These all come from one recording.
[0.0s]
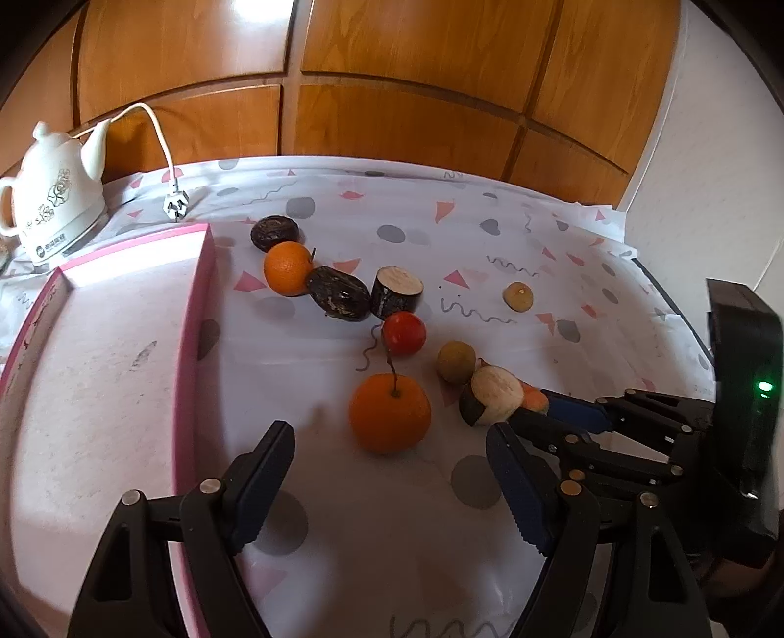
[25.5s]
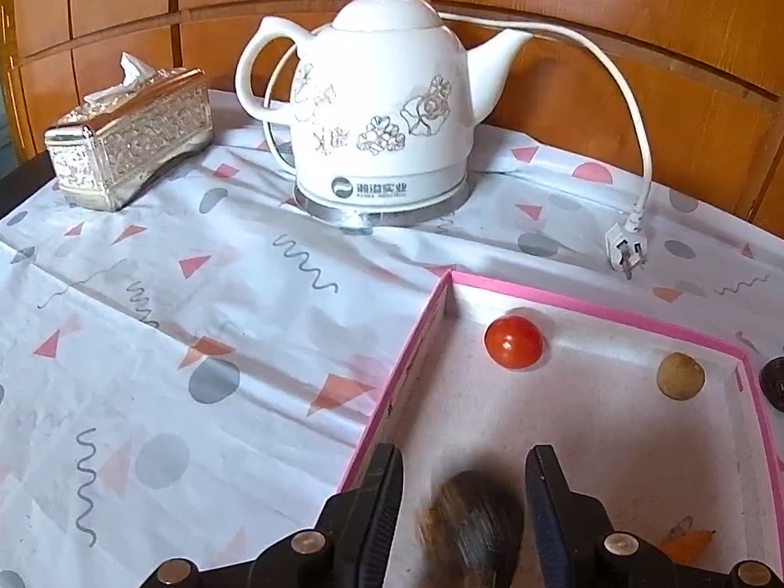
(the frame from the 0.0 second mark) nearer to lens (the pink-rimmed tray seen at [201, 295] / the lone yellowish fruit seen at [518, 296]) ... the pink-rimmed tray
